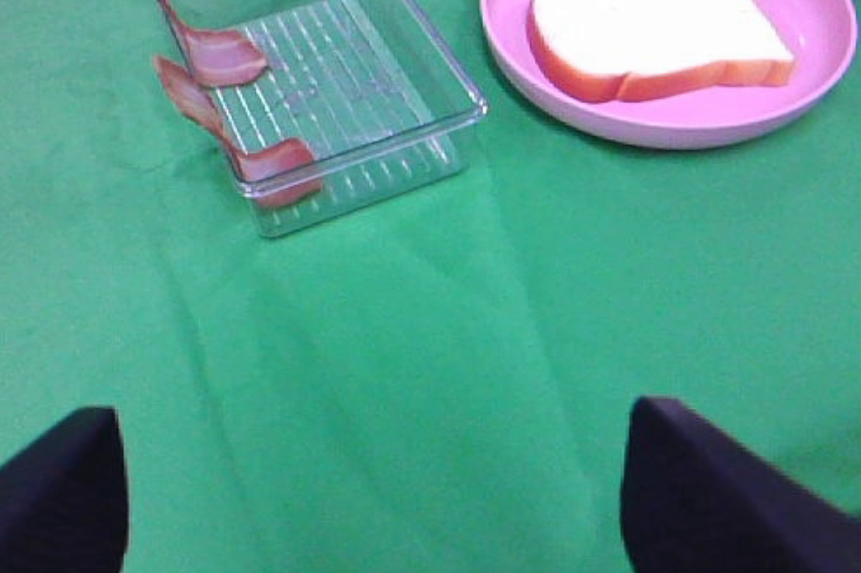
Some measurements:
Question: Is the bacon located at (x=225, y=58) positioned less than 90 cm from the arm's fingertips?
(1) Yes
(2) No
Answer: 1

